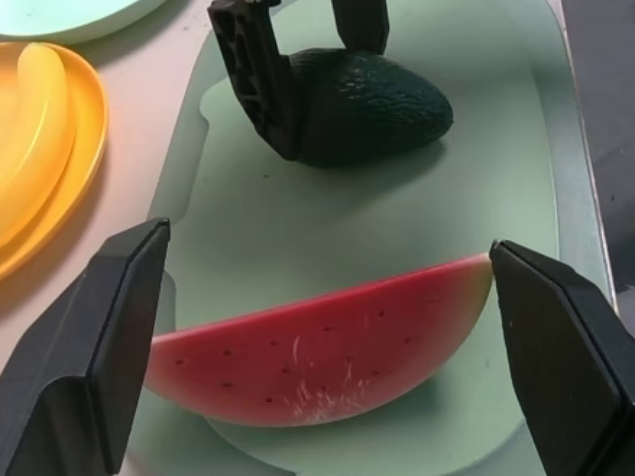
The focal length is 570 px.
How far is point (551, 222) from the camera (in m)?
0.245
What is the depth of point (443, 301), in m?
0.164
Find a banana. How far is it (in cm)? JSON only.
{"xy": [25, 174], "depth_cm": 29.0}
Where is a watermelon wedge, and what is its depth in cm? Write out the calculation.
Position in the image: (327, 358)
Endpoints: (168, 398), (476, 320)
Apparent size = sqrt((476 - 168)^2 + (398 - 320)^2) = 318 px
Physical size: about 10.0 cm
Depth = focal length * physical size / apparent size = 570 * 10.0 / 318 = 17.9 cm
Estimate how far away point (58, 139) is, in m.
0.306
